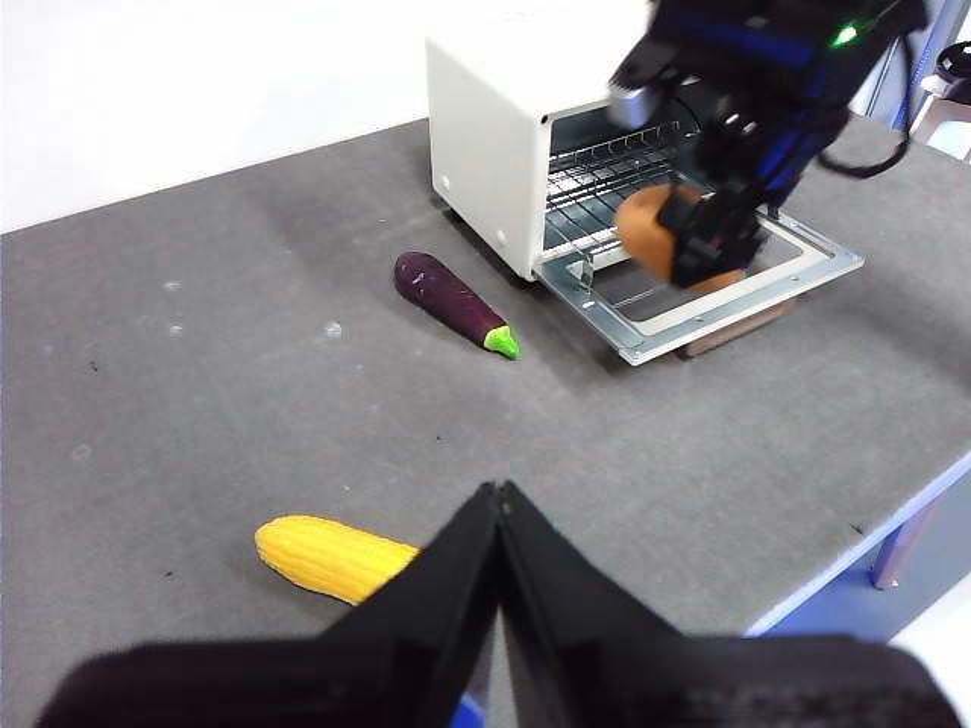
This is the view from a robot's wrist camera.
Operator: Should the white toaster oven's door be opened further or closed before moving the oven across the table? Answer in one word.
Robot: Closed
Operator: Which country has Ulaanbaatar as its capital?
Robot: Ulaanbaatar is the capital of Mongolia.
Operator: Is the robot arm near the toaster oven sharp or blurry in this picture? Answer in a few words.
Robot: Blurry, probably from motion.
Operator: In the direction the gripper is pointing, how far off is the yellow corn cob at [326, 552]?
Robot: Roughly 27.4 centimetres
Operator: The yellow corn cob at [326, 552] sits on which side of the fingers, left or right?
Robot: Left
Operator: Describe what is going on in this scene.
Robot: A dark robot arm is holding a brownish-orange object near the open door of a white toaster oven on a dark grey table. A purple eggplant and a yellow corn cob lie on the table. The dark gripper of the camera's own arm shows at the bottom of the view.
